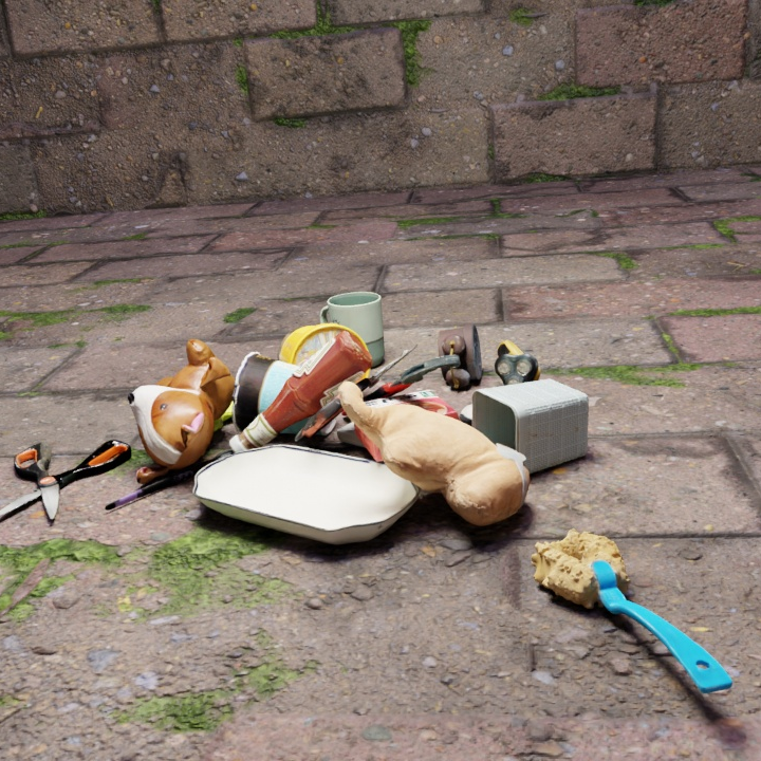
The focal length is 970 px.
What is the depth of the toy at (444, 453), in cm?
103.0
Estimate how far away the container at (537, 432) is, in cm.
113.4
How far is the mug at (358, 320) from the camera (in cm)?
151.9
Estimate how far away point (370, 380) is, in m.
1.214
